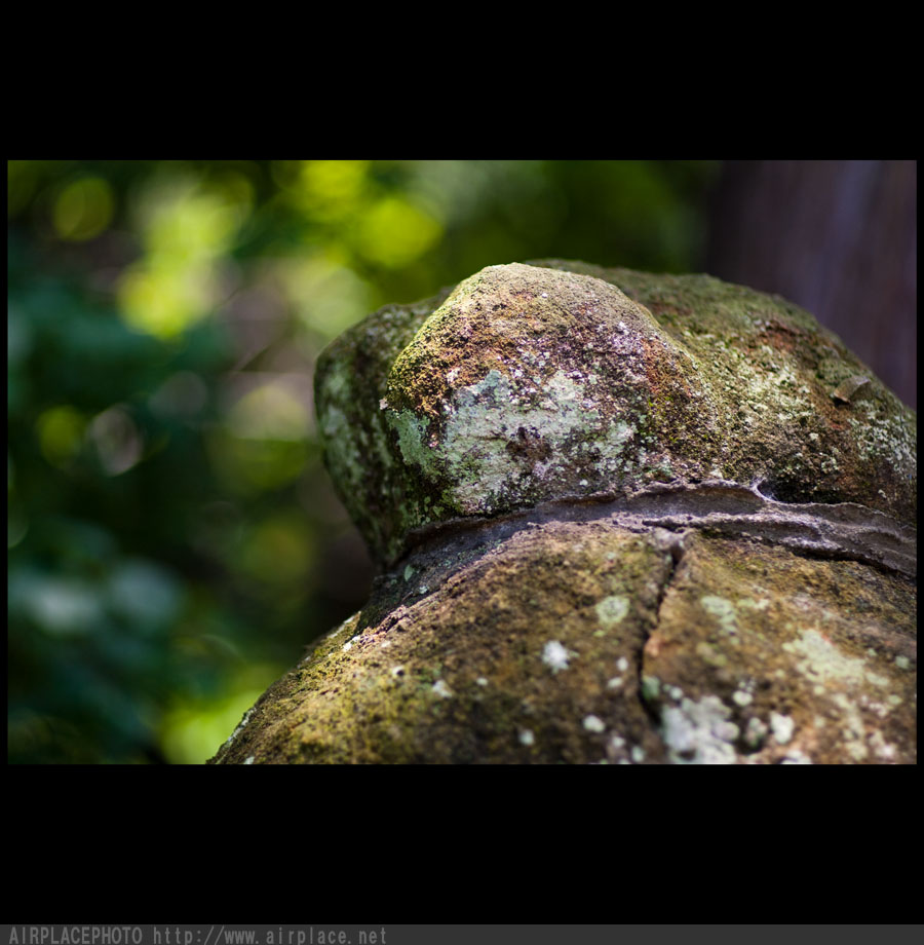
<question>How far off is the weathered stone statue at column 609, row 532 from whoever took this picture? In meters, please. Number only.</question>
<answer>0.487</answer>
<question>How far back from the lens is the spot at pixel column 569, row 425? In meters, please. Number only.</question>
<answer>0.497</answer>
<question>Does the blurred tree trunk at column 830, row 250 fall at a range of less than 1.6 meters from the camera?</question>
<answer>Yep.</answer>
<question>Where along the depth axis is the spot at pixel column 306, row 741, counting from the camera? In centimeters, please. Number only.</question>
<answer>47.1</answer>
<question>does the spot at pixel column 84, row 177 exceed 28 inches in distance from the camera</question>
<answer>Yep.</answer>
